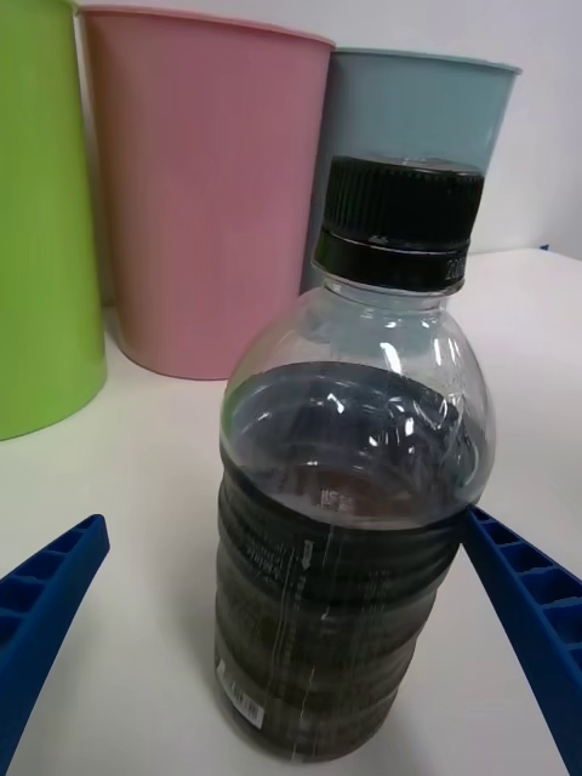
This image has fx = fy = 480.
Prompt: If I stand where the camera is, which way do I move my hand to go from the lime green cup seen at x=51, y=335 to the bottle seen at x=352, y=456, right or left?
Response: Right.

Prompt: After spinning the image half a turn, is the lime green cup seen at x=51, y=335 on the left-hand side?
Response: No.

